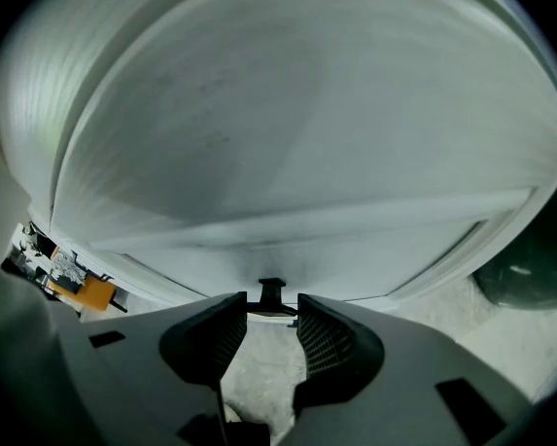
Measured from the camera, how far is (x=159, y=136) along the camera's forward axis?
0.05m

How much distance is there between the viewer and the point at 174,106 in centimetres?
3.7

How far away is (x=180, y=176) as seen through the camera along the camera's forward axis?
0.216ft

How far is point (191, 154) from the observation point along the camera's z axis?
0.182ft

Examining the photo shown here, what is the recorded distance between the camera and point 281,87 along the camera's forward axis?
3.6 cm

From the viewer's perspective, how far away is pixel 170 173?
0.208ft

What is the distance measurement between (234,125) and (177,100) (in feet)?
0.07

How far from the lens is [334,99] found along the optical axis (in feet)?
0.13

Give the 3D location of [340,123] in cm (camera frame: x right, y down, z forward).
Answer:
(2.5, -3.9, 5.0)

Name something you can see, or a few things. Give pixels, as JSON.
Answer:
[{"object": "dark bin", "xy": [539, 258]}]

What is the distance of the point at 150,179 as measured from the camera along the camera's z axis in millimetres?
65

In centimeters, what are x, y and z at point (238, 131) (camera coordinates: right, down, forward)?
(-1.5, -3.4, 4.9)
